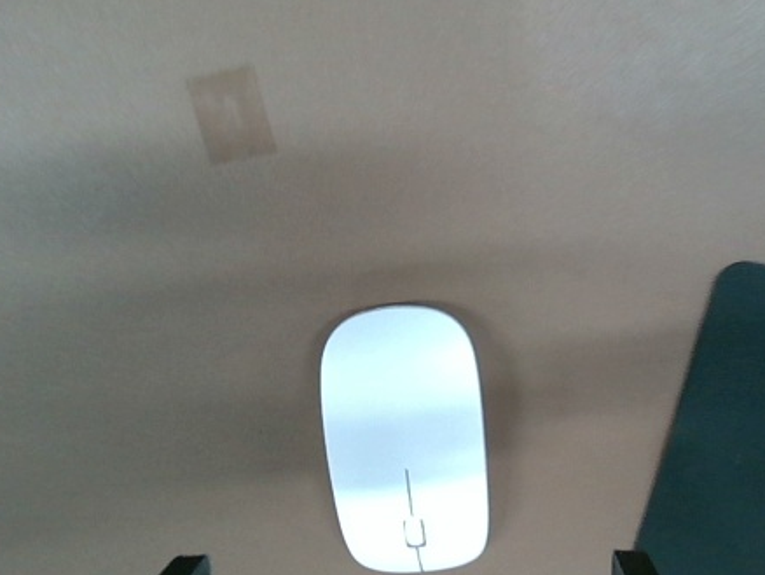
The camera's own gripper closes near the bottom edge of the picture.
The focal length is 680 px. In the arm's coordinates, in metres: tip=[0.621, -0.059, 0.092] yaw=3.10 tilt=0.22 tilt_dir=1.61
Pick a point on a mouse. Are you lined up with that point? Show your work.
Mouse: pixel (404, 462)
Where the gripper would land: (424, 409)
Gap right in the image ≈ -0.008 m
Gap up in the image ≈ -0.020 m
Image right, in the arm's axes = (cos(yaw), sin(yaw)) = (cos(3.10), sin(3.10)) = (-0.999, 0.042)
Image up, in the arm's axes = (-sin(yaw), cos(yaw)) = (-0.042, -0.999)
Move = gap right · image right + gap up · image up = -0.008 · (-0.999, 0.042) + (-0.020) · (-0.042, -0.999) = (0.009, 0.020) m
New position = tip + move = (0.621, -0.059) + (0.009, 0.020) = (0.630, -0.039) m
Length of the move = √(0.009² + 0.020²) = 0.022 m
Lined up (within 0.02 m)? 0.022 ≥ 0.02, so no
